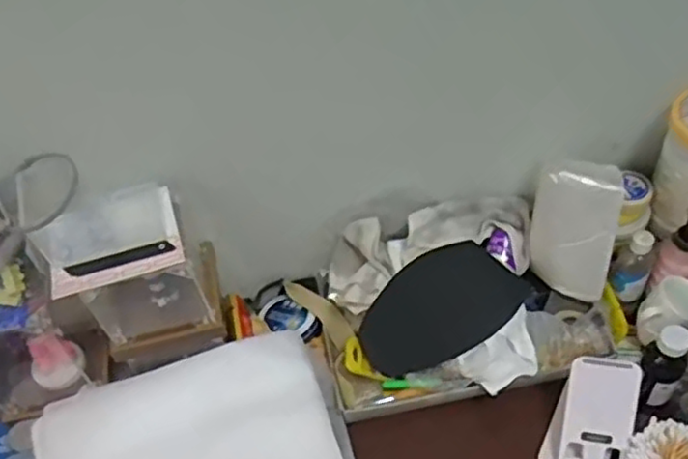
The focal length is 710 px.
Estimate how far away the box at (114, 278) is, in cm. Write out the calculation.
Edge pixels: (100, 196), (164, 365)
Actual size: about 18.3 cm
Size in the image = sqrt((164 - 100)^2 + (365 - 196)^2) = 181 px
Distance from the camera = focal length * actual size / size in the image = 710 * 18.3 / 181 = 71.8 cm
